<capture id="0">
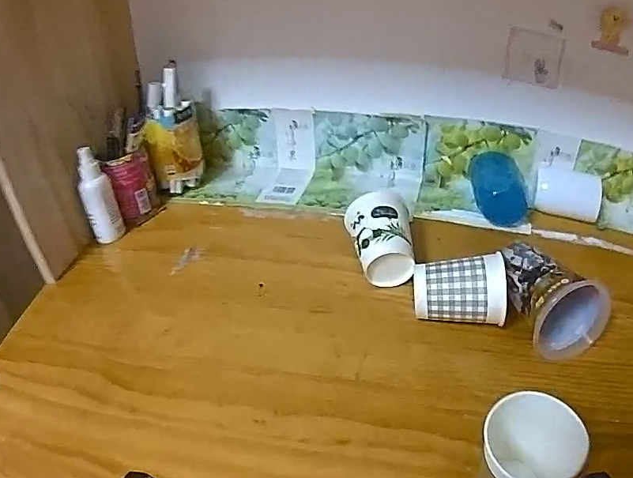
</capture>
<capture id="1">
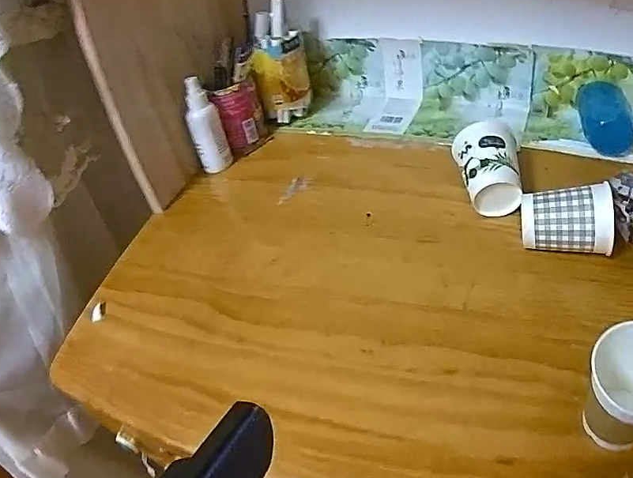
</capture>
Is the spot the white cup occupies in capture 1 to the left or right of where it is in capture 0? right
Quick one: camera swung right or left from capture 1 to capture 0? right
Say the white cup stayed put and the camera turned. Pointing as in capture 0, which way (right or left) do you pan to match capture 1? left
